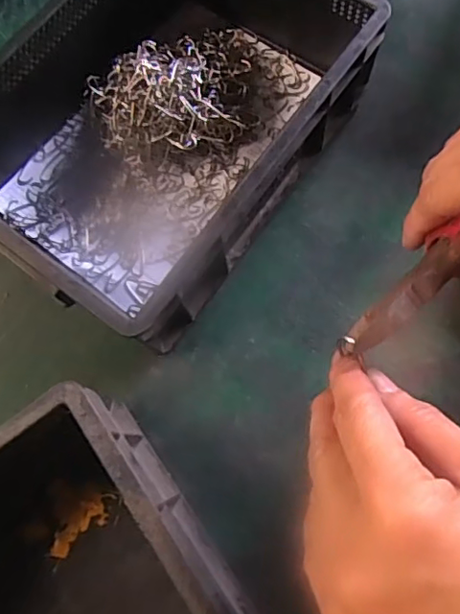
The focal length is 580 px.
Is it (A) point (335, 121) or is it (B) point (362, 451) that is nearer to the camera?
(B) point (362, 451)

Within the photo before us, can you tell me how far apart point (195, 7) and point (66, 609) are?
552 millimetres

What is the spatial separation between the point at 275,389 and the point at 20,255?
226 mm

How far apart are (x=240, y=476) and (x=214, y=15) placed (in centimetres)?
45.1

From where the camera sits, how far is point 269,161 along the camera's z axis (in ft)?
1.36

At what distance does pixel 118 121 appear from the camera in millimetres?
495

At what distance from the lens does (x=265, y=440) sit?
0.48 metres

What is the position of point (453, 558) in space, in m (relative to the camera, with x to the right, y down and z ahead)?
(0.058, 0.064, 0.159)

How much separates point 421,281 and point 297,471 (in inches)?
11.69

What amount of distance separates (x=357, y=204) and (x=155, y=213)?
18.7 centimetres

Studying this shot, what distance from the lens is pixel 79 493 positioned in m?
0.47

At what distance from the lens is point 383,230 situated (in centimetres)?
51.1

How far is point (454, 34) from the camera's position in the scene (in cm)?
55.2

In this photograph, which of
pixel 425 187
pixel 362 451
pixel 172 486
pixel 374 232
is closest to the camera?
pixel 362 451

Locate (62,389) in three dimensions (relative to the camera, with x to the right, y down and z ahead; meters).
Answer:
(-0.104, 0.049, 0.374)

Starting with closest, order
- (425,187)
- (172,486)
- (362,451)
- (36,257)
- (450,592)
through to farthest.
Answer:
(450,592) → (362,451) → (425,187) → (36,257) → (172,486)

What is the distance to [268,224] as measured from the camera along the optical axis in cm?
51.4

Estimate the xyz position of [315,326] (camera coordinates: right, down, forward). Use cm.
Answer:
(7.4, 1.5, 49.7)

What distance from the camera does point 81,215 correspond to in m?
0.54

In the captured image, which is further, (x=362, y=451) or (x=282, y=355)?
(x=282, y=355)

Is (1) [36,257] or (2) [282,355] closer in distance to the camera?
(1) [36,257]

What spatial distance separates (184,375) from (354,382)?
0.961ft

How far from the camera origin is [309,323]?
0.50 metres
